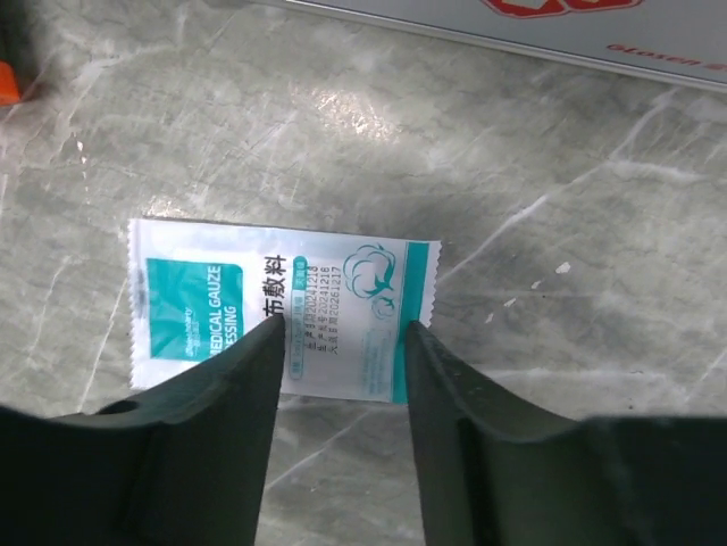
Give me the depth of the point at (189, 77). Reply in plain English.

Maybe 13.8 centimeters.

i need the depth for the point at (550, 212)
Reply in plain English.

It's 14.4 centimeters away.

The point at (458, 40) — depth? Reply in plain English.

It's roughly 13.2 centimeters from the lens.

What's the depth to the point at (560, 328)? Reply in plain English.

It's 15.2 centimeters away.

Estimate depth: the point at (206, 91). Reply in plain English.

The point at (206, 91) sits about 13.8 centimeters away.

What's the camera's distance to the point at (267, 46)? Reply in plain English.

13.5 centimeters.

